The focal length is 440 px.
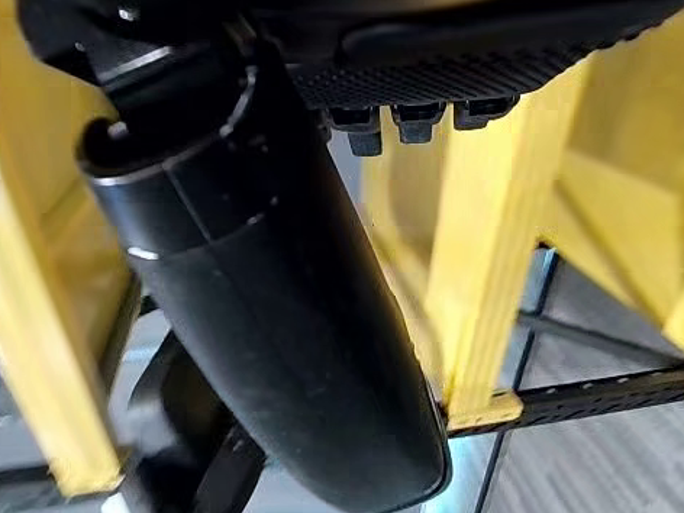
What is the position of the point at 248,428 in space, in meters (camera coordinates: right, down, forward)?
(-0.016, 0.030, 0.078)

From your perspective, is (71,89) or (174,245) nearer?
(174,245)

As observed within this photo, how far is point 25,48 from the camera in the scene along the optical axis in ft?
1.07

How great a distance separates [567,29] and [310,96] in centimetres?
4.3

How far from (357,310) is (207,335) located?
0.02 meters

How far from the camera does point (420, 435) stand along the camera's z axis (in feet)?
0.28

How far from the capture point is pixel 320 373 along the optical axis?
6.9 cm

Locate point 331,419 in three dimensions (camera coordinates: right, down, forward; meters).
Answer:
(-0.002, 0.028, 0.075)

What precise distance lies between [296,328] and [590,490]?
1.27 m

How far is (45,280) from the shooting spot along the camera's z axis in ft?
1.09

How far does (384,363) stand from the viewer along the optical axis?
0.241ft

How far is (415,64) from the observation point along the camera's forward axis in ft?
0.22

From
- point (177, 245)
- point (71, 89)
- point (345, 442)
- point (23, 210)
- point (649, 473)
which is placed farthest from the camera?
point (649, 473)

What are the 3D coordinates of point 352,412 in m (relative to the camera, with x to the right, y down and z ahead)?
(0.002, 0.027, 0.075)

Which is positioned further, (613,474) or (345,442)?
(613,474)

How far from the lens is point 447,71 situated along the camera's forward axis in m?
0.07

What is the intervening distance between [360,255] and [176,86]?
33 millimetres

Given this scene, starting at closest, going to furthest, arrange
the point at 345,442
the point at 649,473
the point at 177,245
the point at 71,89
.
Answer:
the point at 177,245, the point at 345,442, the point at 71,89, the point at 649,473

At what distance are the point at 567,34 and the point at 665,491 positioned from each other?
1.12 metres

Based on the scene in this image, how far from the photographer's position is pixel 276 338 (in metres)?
0.07

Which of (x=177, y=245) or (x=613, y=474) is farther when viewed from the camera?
(x=613, y=474)

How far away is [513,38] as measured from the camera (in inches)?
2.36

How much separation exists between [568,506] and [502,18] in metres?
1.37
